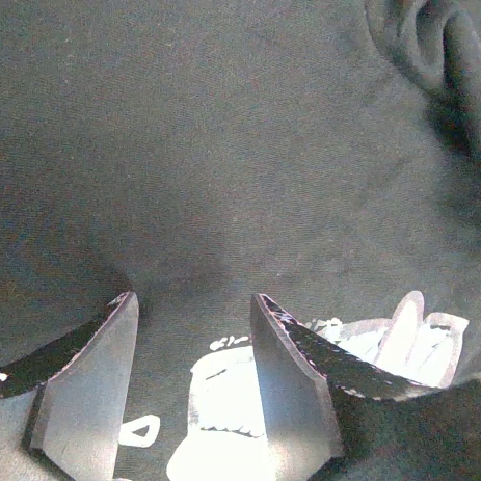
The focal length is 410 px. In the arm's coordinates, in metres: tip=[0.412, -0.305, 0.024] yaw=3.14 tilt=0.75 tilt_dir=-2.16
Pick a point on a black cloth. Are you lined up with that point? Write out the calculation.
Black cloth: at (316, 155)
Where the gripper would land if lowered straight down: (182, 295)
Offset right in the image: about 0.060 m
Offset up in the image: about 0.051 m
Image right, in the arm's axes = (cos(yaw), sin(yaw)) = (cos(3.14), sin(3.14)) = (-1.000, 0.002)
Image up, in the arm's axes = (-sin(yaw), cos(yaw)) = (-0.002, -1.000)
Move = offset right * image right + offset up * image up = 0.060 * (-1.000, 0.002) + 0.051 * (-0.002, -1.000) = (-0.060, -0.051) m
Goal = tip + move = (0.412, -0.305) + (-0.060, -0.051) = (0.352, -0.356) m
Distance to move = sqrt((-0.060)^2 + (-0.051)^2) = 0.079 m
Lined up (within 0.02 m)? 0.079 >= 0.02, so no
